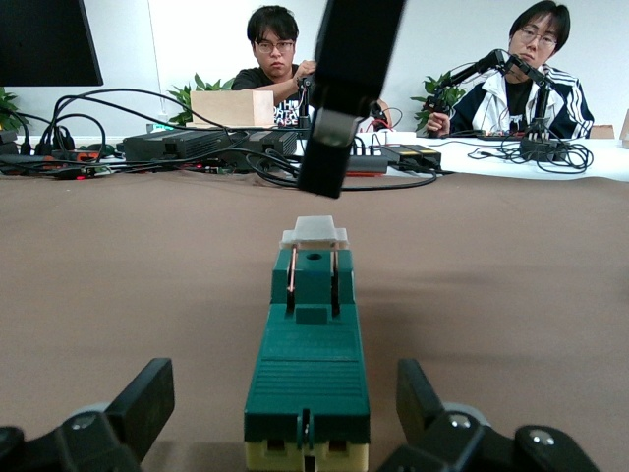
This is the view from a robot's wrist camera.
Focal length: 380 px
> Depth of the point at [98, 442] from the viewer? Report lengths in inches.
3.8
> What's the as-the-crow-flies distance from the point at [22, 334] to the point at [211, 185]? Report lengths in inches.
15.0
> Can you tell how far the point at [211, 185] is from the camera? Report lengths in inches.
22.6
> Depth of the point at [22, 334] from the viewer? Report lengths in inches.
8.6
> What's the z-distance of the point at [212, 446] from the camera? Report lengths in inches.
5.9
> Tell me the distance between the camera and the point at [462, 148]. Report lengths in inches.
39.6
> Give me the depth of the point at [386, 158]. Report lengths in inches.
25.9
